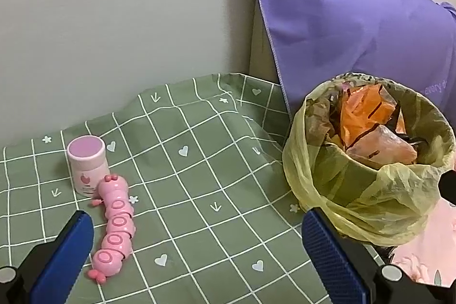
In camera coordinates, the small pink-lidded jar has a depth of 33.3 cm.
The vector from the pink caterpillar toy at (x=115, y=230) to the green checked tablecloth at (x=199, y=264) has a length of 9.6 cm.
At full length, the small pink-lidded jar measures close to 7.7 cm.
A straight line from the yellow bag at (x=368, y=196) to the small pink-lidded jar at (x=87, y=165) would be 33.6 cm long.
